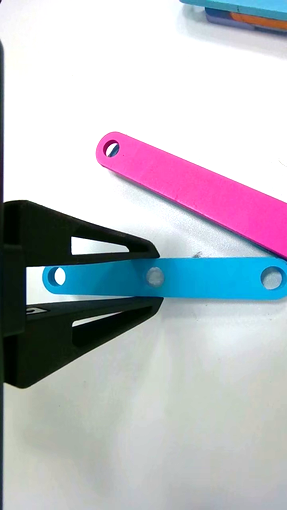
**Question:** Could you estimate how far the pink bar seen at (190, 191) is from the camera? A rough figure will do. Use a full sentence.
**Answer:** The range from the camera to the pink bar seen at (190, 191) is 120 mm.

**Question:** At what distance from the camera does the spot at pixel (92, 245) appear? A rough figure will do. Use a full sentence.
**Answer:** The estimated depth of the spot at pixel (92, 245) from the camera is 148 mm.

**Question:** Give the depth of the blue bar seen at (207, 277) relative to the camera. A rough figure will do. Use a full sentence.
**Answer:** The distance between the lens and the blue bar seen at (207, 277) is 116 mm.

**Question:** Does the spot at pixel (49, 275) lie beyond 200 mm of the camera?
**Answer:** no

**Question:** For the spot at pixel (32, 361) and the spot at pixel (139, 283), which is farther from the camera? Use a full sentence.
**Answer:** In this photo, of the spot at pixel (32, 361) and the spot at pixel (139, 283), the more distant one is the spot at pixel (139, 283).

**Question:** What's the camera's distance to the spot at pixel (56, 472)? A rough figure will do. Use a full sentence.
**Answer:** From the viewpoint of this photo, the spot at pixel (56, 472) is 143 mm away.

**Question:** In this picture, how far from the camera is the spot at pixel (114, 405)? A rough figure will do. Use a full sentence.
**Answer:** The distance between the lens and the spot at pixel (114, 405) is 134 mm.

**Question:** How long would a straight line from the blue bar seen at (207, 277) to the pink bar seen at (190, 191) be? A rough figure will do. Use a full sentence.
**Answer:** The blue bar seen at (207, 277) and the pink bar seen at (190, 191) are 40 mm apart.

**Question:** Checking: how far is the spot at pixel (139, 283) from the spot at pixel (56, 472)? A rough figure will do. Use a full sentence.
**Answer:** The estimated distance from the spot at pixel (56, 472) to the spot at pixel (139, 283) is 118 mm.

